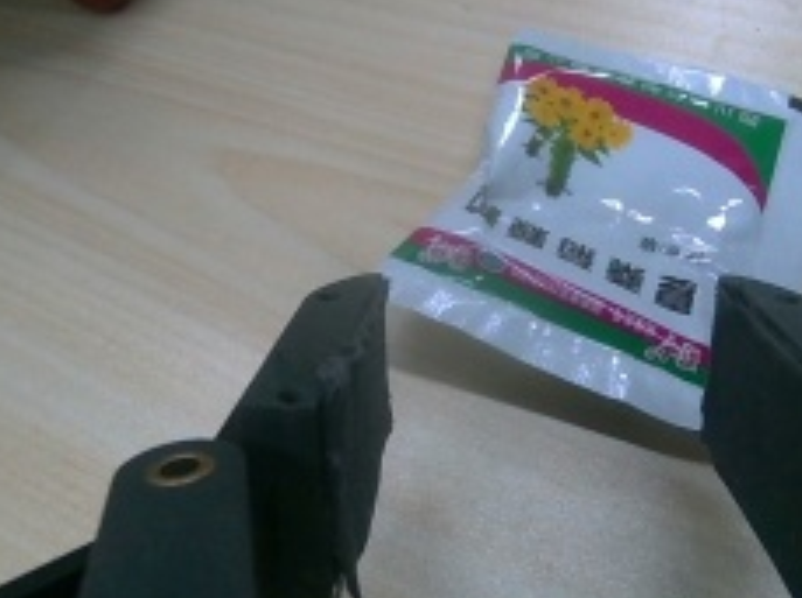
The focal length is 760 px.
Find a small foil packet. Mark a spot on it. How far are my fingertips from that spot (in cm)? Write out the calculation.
Where the fingertips would meet: at (538, 338), depth ~ 11.2 cm
Small foil packet: at (642, 190), depth ~ 14.1 cm
Forward = object depth - fingertip depth = 14.1 - 11.2 = 2.9 cm
Right of the fingertips ~ 2.2 cm
Down from the fingertips ~ -2.5 cm
Total distance = sqrt(forward**2 + right**2 + down**2) = sqrt(2.9**2 + 2.2**2 + (-2.5)**2) = 4.4 cm
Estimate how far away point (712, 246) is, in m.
0.135
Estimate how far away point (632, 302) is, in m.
0.125
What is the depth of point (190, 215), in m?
0.153
